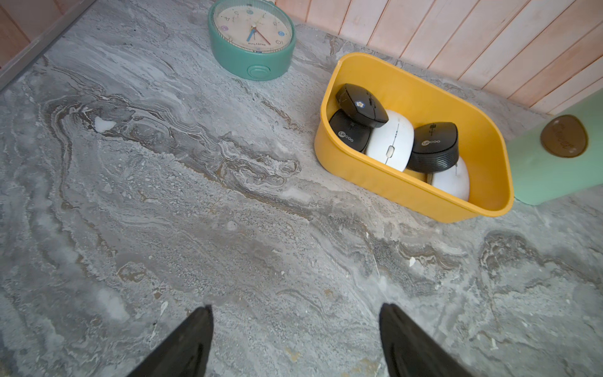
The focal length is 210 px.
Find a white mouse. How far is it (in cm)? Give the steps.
Position in the image: (392, 138)
Endpoints: (372, 130), (412, 148)
Size in the image = sqrt((412 - 372)**2 + (148 - 130)**2) = 44 px
Real size ~ 5.6 cm
Depth = focal length * real size / size in the image = 210 * 5.6 / 44 = 26.7 cm
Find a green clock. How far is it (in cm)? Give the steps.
Position in the image: (252, 30)
Endpoints: (210, 40), (296, 40)
Size in the image = 296 - 210 = 86 px
Real size ~ 11.7 cm
Depth = focal length * real size / size in the image = 210 * 11.7 / 86 = 28.6 cm
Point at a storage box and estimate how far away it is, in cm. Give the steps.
Position in the image: (405, 93)
Endpoints: (394, 201), (444, 91)
Size in the image = sqrt((444 - 394)**2 + (201 - 91)**2) = 121 px
Real size ~ 16.5 cm
Depth = focal length * real size / size in the image = 210 * 16.5 / 121 = 28.6 cm
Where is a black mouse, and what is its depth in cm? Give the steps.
Position in the image: (356, 100)
Endpoints: (342, 86), (381, 126)
Size in the image = sqrt((381 - 342)**2 + (126 - 86)**2) = 56 px
Real size ~ 7.1 cm
Depth = focal length * real size / size in the image = 210 * 7.1 / 56 = 26.6 cm
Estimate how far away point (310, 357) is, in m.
0.192
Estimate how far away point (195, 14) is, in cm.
33.2
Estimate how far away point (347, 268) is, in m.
0.231
